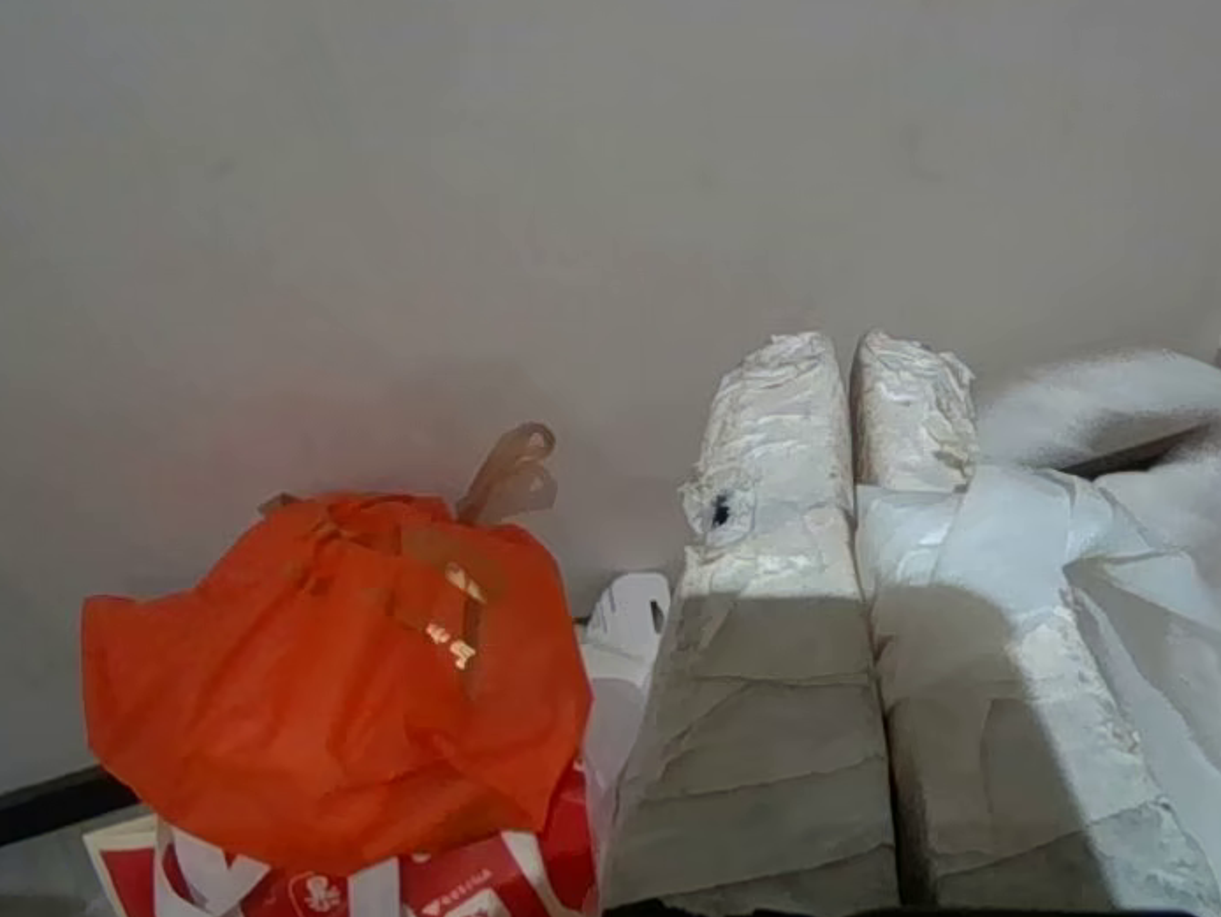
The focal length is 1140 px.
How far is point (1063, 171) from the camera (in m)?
0.680
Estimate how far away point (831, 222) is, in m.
0.653
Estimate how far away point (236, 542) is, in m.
0.612
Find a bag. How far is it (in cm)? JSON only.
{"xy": [338, 699], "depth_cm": 53.2}
